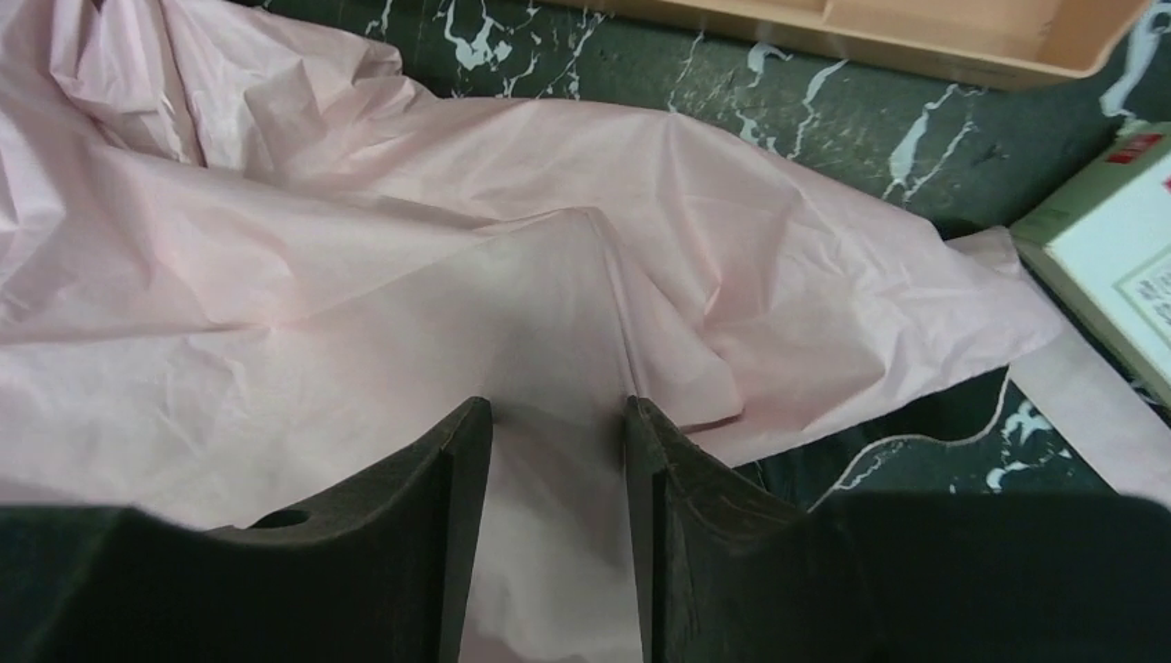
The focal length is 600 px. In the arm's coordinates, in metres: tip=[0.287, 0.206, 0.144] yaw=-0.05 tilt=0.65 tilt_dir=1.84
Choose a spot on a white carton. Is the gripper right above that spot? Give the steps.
White carton: at (1095, 234)
Spot straight below the gripper: (566, 392)
Error right in the image ≈ 0.162 m
Error up in the image ≈ 0.038 m
Image right, in the arm's axes = (cos(yaw), sin(yaw)) = (cos(-0.05), sin(-0.05)) = (0.999, -0.050)
Image up, in the arm's axes = (-sin(yaw), cos(yaw)) = (0.050, 0.999)
Move = error right * image right + error up * image up = 0.162 * (0.999, -0.050) + 0.038 * (0.050, 0.999) = (0.164, 0.030) m
Goal = tip + move = (0.287, 0.206) + (0.164, 0.030) = (0.451, 0.236) m
Distance to move = sqrt(0.164^2 + 0.030^2) = 0.167 m
Lined up (within 0.02 m)? 0.167 >= 0.02, so no
